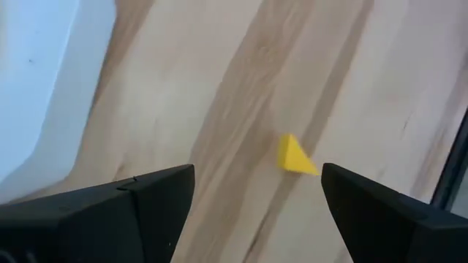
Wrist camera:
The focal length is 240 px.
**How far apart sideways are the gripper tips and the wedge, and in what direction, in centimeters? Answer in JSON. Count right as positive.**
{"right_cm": 3.9}

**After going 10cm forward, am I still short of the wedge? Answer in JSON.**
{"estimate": false}

